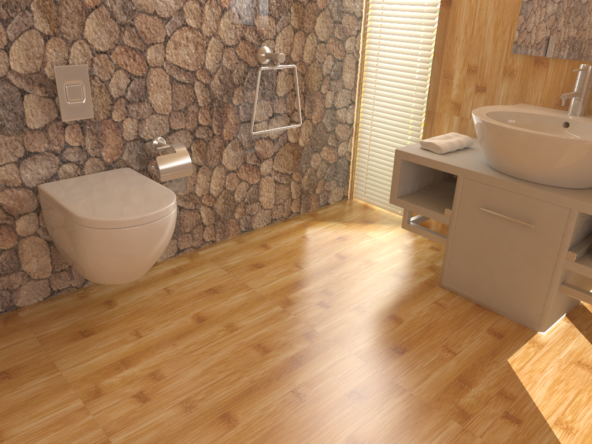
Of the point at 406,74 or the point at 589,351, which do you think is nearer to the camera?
the point at 589,351

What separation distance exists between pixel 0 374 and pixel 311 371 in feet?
3.44

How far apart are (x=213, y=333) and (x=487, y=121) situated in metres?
1.33

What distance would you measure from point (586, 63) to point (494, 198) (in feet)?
2.30

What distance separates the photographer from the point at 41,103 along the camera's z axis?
1.85 m

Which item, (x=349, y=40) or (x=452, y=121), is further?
(x=349, y=40)

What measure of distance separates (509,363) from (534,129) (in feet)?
3.25

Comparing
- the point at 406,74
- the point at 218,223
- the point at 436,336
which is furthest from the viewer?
the point at 406,74

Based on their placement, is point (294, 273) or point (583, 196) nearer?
point (583, 196)

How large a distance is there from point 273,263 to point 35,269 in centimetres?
103

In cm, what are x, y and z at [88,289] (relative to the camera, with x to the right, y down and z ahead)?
(-90, 29, 222)

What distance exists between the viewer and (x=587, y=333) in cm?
205

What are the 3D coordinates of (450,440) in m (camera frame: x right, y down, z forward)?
(0.46, 0.65, 1.53)

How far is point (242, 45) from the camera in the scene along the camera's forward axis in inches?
92.6

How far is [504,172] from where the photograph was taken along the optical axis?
6.68ft

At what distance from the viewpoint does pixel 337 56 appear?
2788 millimetres

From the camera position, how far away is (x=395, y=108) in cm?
287

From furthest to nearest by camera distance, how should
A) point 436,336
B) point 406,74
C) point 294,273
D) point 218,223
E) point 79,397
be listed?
1. point 406,74
2. point 218,223
3. point 294,273
4. point 436,336
5. point 79,397

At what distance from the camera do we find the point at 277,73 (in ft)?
8.35

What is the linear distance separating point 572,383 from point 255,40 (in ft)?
6.29

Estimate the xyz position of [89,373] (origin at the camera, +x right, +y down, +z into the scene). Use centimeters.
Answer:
(-70, 51, 174)

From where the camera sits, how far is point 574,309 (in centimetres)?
221

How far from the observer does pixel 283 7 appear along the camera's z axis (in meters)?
2.44
